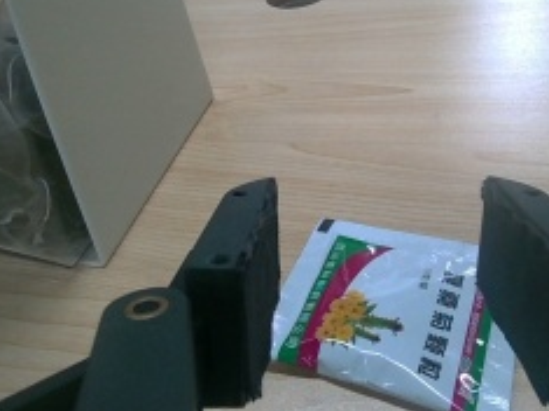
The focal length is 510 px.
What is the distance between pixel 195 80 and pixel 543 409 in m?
0.226

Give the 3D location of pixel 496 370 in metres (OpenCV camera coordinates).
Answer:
(0.070, 0.052, 0.154)

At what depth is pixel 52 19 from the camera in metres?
0.187

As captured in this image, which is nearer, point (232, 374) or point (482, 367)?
point (232, 374)

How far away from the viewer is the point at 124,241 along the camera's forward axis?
0.769ft

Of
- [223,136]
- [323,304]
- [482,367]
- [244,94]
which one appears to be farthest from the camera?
[244,94]

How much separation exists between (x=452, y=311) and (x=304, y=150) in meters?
0.116

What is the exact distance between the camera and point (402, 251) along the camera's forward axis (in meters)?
0.192

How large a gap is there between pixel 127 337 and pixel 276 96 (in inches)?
9.53

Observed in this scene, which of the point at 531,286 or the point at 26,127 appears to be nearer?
the point at 531,286

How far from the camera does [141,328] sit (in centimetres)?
6.7

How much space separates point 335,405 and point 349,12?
27.8cm

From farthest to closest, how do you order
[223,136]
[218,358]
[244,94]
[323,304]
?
[244,94] > [223,136] > [323,304] > [218,358]

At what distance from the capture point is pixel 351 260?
192mm

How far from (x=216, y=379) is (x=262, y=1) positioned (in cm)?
36.6

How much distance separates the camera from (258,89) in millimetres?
303

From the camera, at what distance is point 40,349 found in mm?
203

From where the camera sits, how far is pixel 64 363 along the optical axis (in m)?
0.197

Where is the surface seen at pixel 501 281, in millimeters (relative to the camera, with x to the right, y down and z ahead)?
(42, 14, 89)

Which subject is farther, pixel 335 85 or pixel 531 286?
pixel 335 85

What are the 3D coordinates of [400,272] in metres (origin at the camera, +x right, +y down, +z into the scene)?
(0.047, 0.024, 0.183)

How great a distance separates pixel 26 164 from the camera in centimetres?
19.5

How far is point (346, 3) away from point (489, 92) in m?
0.149
